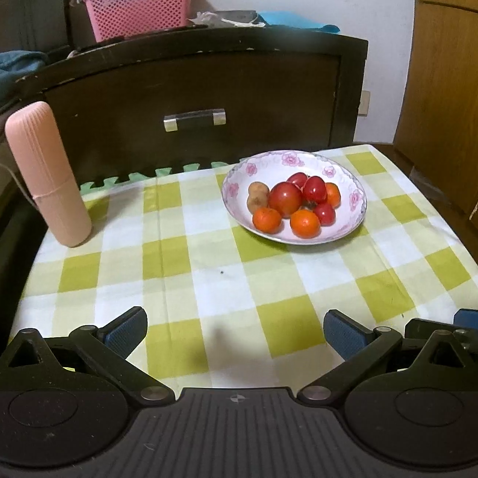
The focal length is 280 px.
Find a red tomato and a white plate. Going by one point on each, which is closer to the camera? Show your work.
Red tomato: pixel (285, 199), depth ≈ 31.5 cm
White plate: pixel (271, 168), depth ≈ 39.2 cm
Comparison: 31.5 < 39.2
Answer: red tomato
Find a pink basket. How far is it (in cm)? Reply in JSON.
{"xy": [122, 25], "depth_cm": 40.3}
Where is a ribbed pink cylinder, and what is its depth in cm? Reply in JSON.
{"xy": [34, 140], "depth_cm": 20.7}
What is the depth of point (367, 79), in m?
0.72
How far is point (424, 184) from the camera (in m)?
0.77
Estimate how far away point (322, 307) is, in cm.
26.5
